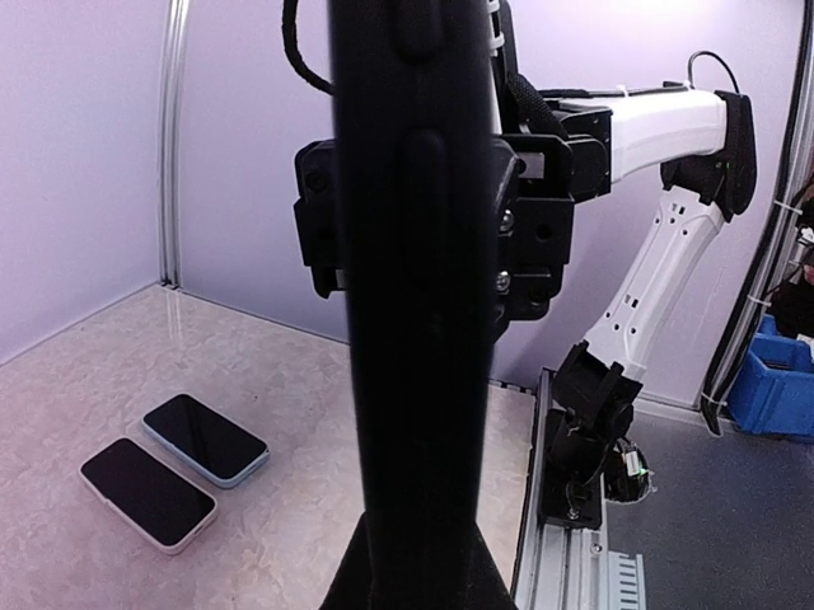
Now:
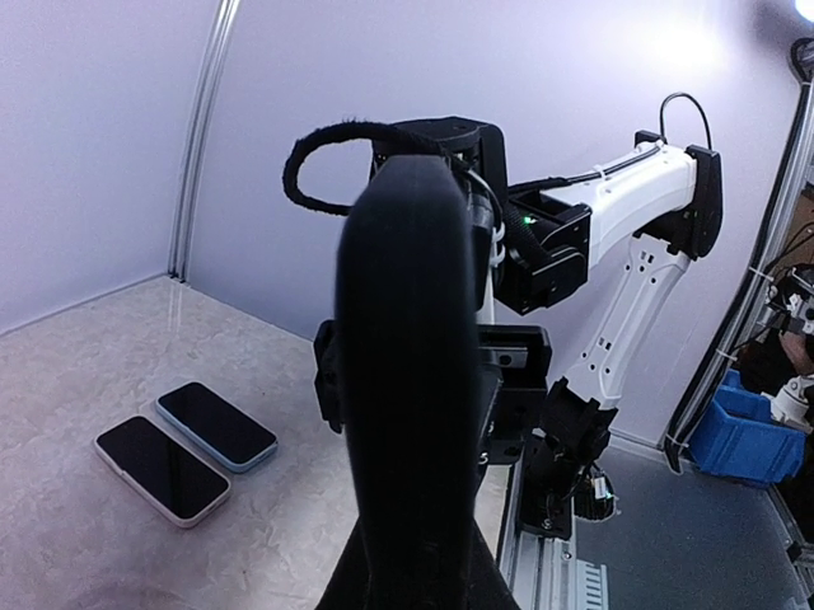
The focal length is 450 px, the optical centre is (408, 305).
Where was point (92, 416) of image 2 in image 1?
[78, 443]
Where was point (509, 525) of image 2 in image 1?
[530, 518]
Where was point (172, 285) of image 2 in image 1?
[163, 293]
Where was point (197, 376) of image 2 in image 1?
[186, 387]
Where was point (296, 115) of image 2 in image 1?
[263, 98]
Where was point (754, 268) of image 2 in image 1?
[780, 201]
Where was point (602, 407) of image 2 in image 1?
[626, 373]
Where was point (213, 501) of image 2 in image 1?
[199, 523]
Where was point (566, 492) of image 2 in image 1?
[589, 477]
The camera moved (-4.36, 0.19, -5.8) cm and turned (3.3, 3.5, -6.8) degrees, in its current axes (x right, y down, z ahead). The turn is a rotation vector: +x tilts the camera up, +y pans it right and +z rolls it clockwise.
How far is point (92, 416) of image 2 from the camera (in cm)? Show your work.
Same point in image 1: (78, 443)
Lens distortion: too large to triangulate
Depth by eye ≈ 41.5 cm
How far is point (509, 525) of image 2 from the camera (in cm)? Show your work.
Same point in image 1: (530, 518)
Lens distortion: too large to triangulate
Depth by eye ≈ 46.2 cm
